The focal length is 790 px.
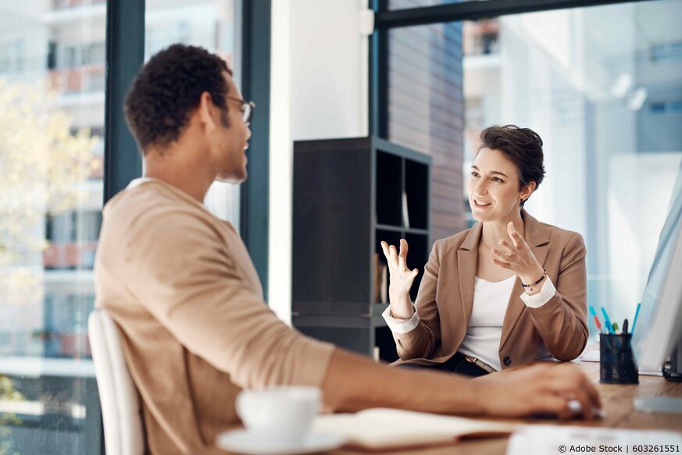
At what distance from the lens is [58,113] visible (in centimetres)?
292

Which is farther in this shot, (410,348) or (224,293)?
(410,348)

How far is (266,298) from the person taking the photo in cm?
440

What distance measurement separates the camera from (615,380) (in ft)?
5.66

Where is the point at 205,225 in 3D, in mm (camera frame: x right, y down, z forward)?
(-223, -4, 1299)

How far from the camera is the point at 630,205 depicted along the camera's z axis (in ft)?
14.9

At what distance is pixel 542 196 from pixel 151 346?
3.86m

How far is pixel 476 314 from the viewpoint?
251cm

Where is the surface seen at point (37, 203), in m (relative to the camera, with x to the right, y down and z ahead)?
(-1.06, -0.08, 2.78)

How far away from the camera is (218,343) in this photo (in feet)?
3.69

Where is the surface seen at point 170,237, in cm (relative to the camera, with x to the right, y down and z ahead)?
(-26, 2, 120)

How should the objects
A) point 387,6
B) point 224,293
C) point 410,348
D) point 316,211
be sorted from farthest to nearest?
point 387,6 → point 316,211 → point 410,348 → point 224,293

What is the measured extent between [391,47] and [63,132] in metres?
2.76

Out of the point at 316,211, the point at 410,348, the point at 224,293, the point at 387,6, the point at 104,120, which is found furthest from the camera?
the point at 387,6

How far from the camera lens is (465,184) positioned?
5.10 metres

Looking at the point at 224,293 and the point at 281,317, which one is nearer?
the point at 224,293

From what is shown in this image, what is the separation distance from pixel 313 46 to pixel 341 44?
0.33 metres

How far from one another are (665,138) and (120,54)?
303 centimetres

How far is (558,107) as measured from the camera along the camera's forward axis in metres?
4.81

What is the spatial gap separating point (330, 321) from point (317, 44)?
164cm

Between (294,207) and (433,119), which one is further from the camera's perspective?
(433,119)

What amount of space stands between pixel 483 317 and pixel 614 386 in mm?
835

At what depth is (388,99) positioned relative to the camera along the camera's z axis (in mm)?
5184
